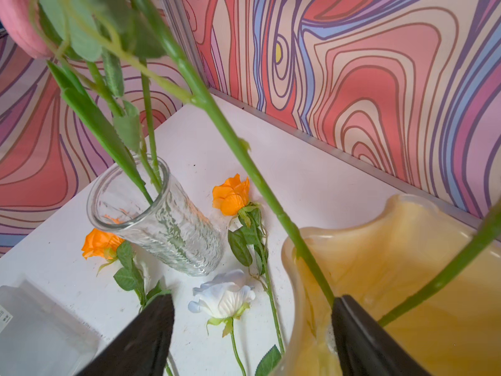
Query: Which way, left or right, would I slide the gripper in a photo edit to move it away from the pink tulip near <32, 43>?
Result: right
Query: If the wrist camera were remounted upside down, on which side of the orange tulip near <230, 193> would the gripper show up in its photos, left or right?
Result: left
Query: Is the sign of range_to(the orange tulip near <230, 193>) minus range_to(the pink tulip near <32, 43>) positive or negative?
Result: positive
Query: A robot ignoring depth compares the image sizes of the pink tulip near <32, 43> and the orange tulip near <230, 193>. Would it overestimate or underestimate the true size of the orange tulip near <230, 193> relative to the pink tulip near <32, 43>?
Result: underestimate
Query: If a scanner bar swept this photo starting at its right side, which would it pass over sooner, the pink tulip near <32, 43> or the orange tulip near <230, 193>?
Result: the orange tulip
